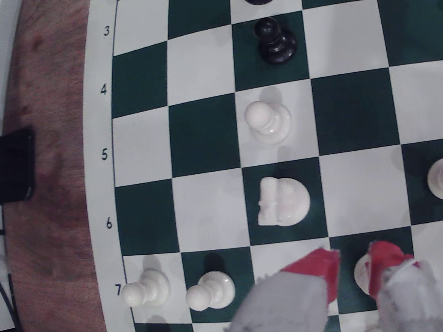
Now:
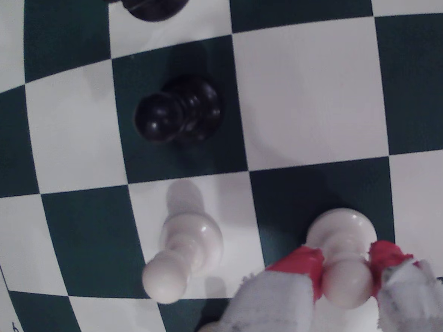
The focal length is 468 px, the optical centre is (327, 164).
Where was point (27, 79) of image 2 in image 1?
[170, 37]
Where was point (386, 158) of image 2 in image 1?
[388, 69]
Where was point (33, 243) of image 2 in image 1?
[153, 142]
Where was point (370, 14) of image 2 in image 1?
out of view
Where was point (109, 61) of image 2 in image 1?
[229, 25]
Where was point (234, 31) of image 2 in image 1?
[303, 8]
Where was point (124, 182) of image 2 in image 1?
[234, 91]
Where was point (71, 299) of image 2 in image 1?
[176, 181]
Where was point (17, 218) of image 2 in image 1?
[144, 126]
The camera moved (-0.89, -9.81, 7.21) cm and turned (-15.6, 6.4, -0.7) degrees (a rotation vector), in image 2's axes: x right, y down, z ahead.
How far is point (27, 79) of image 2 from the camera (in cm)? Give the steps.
Same point in image 1: (170, 37)
Lens distortion: too large to triangulate
Depth by eye ≈ 11.7 cm
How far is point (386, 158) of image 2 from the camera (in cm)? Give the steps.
Same point in image 1: (388, 69)
Lens distortion: small
With the camera's turn undone = (388, 69) rotated by (15.6, -6.4, 0.7) degrees = (341, -73)
Disparity in y = -73 - 158 = -231 px
Pixels from centre = -73 - 164 = -237 px
Depth = (focal length × move down - pixels from centre × move ahead) / disparity = (468 × (-9.81) - (-237) × 7.21) / (-231) = (-4591.08 - (-1708.77)) / (-231) = -2882.31 / (-231) = 12.5 cm
